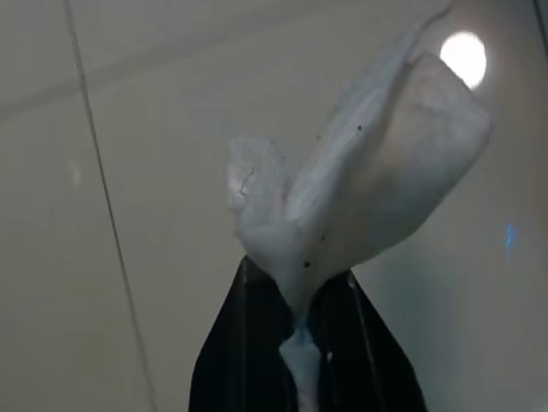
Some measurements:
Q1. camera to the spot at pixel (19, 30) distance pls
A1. 0.859 m.

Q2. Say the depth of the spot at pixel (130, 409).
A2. 0.852 m.

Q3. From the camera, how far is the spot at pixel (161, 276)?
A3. 0.834 m.

